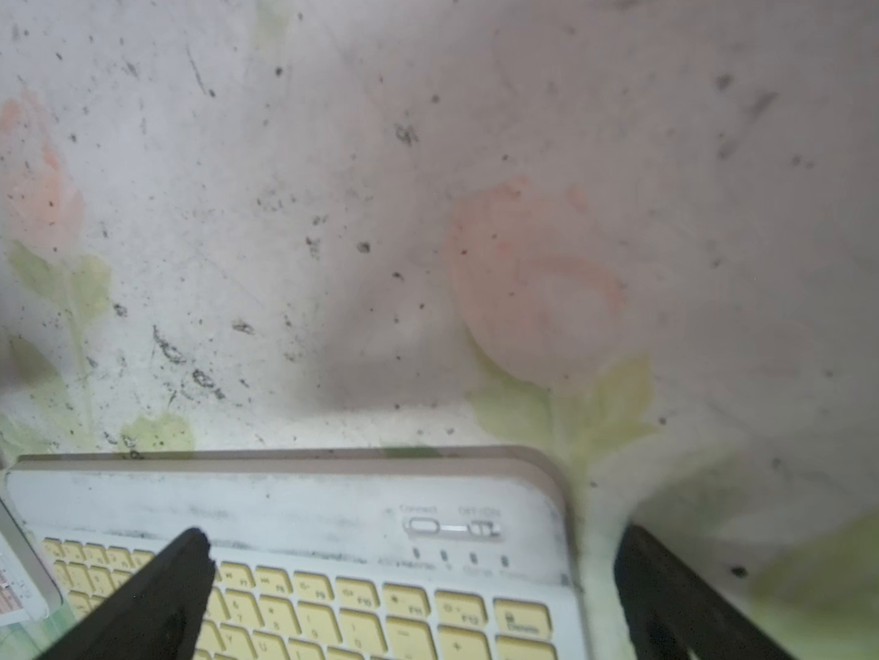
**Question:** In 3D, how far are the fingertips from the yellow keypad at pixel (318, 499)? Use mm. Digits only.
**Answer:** 41

